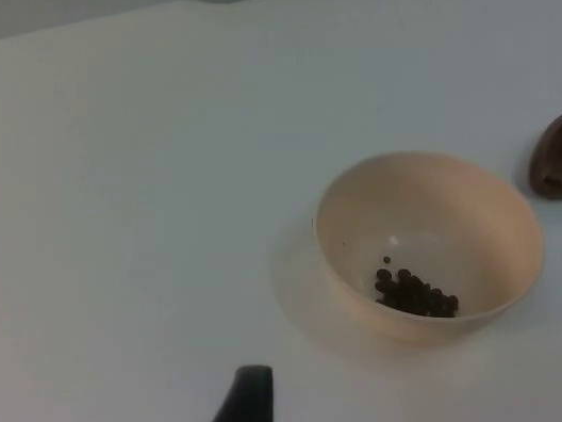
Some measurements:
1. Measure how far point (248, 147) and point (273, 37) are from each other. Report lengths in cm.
17.3 centimetres
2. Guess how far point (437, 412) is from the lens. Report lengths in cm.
41.7 centimetres
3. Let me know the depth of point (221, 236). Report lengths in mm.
516 millimetres
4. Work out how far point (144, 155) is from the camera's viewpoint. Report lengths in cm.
57.9 centimetres
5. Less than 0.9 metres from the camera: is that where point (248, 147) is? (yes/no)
Yes
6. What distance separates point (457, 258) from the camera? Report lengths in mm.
499 millimetres
